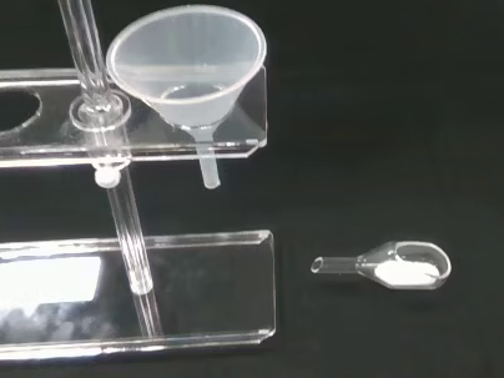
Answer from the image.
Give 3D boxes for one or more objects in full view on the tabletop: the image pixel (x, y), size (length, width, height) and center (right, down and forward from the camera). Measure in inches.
- clear glass scoop: [403, 265], [4.1, 1.1, 0.7], [3.9, 2.4, 23.1] in

